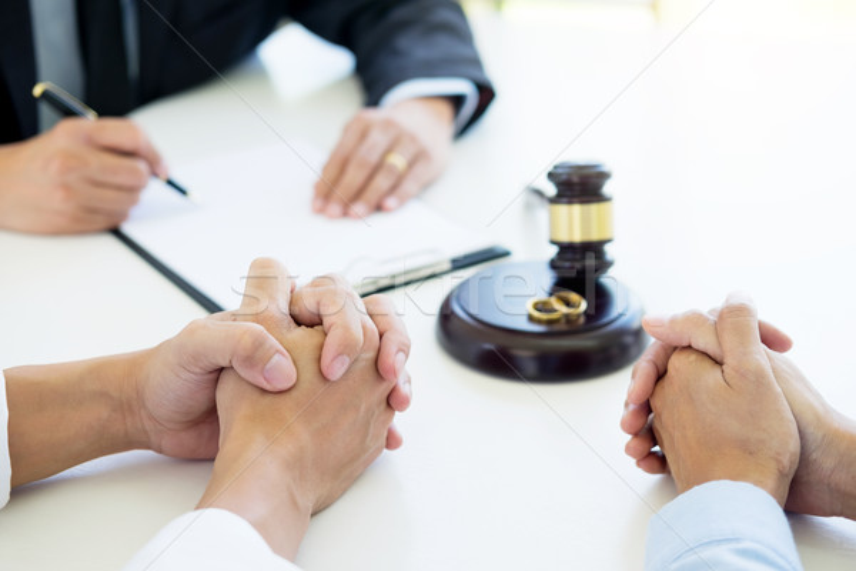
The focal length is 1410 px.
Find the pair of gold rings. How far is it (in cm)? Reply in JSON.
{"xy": [557, 307], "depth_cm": 77.0}
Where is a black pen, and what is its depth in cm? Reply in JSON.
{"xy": [80, 110], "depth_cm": 101.5}
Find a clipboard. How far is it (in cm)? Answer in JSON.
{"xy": [286, 229], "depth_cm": 91.7}
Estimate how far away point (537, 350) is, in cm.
74.6
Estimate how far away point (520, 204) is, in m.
0.955
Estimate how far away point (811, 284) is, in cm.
82.0
